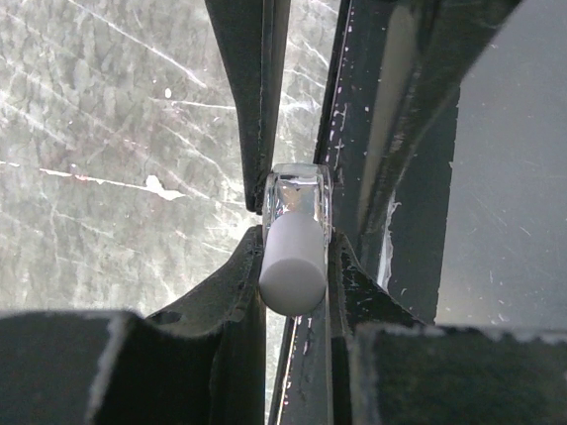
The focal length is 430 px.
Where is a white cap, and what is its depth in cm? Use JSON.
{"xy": [292, 280], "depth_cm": 9.6}
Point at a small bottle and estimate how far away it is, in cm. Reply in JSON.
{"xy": [297, 189], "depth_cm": 13.1}
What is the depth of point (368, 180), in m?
0.14
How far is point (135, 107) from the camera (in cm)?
36.0
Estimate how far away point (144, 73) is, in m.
0.36
